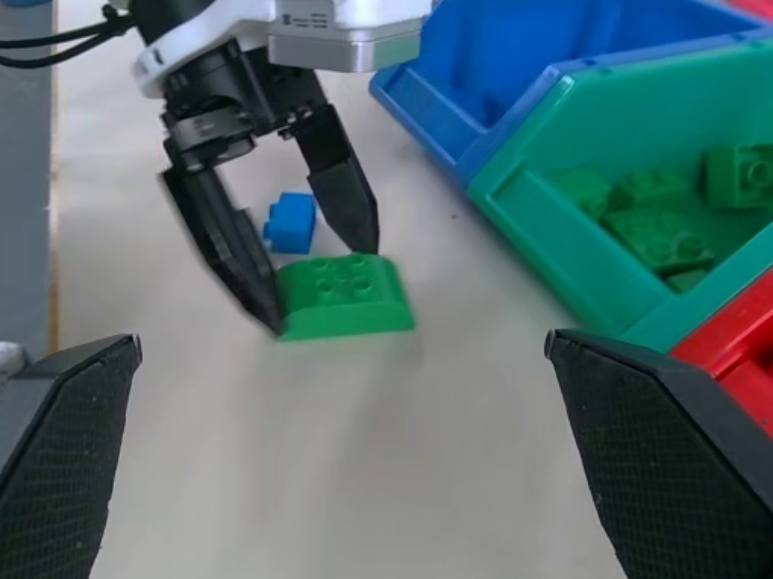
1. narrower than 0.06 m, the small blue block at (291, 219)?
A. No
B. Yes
B.
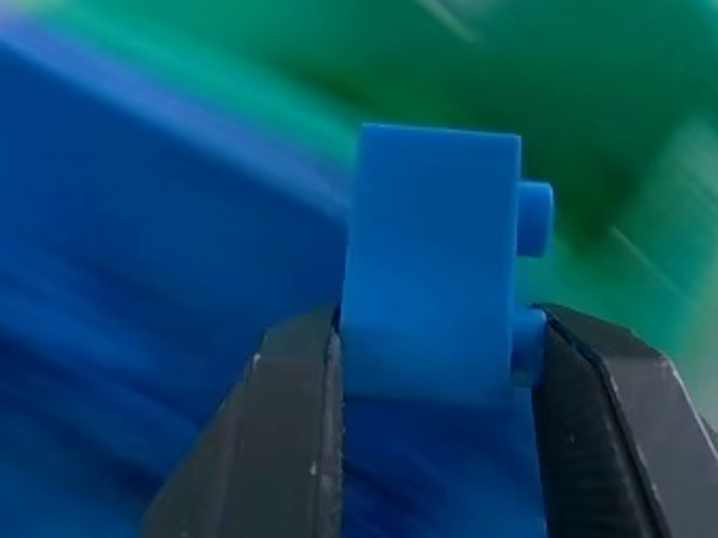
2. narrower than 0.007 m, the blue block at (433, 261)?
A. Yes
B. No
B.
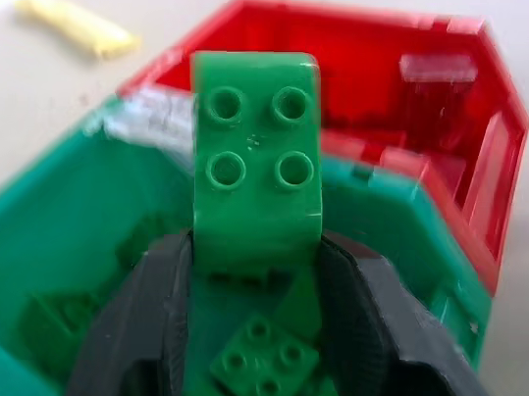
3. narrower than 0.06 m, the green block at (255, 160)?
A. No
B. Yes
B.
